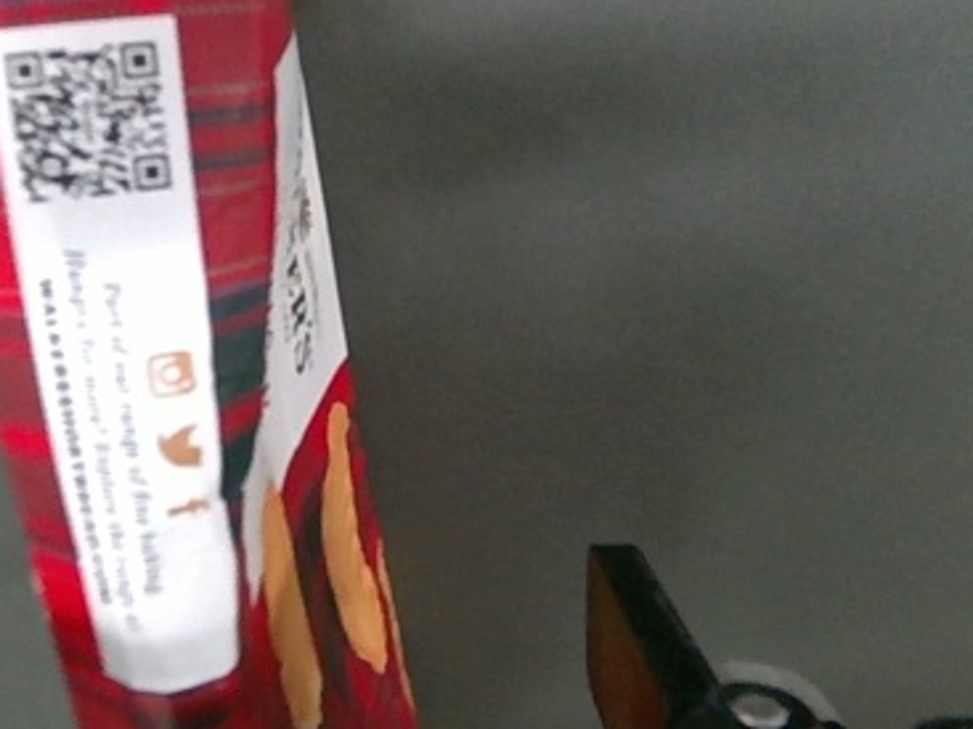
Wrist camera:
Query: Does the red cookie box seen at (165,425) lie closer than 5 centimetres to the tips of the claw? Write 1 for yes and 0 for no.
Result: 0
